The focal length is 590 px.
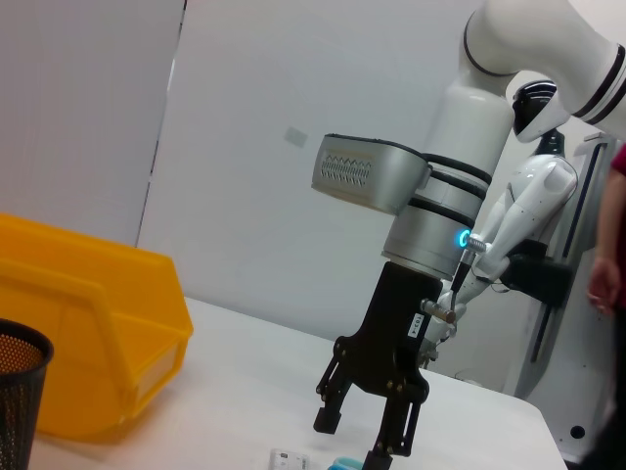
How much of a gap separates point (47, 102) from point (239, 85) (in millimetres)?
278

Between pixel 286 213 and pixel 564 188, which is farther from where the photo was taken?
pixel 564 188

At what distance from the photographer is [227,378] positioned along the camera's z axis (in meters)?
0.62

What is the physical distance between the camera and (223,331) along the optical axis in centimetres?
75.9

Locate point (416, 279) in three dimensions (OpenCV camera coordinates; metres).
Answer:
(0.085, 0.033, 0.461)

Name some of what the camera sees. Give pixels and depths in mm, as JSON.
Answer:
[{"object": "yellow bin", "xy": [89, 343], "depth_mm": 419}]

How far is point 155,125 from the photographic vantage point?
862 millimetres

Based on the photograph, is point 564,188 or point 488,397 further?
point 564,188

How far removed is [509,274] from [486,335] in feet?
1.21

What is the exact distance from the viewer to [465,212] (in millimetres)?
462

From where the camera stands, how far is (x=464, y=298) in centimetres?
193.0

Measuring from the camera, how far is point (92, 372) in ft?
1.39

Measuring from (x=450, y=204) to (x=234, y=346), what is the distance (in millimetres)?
361

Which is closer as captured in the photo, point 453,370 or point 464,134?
point 464,134

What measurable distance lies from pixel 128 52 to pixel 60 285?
533 mm

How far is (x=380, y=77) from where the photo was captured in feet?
2.69

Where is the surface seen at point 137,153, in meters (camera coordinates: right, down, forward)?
(-0.244, -0.122, 0.865)

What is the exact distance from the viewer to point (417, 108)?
81.7cm
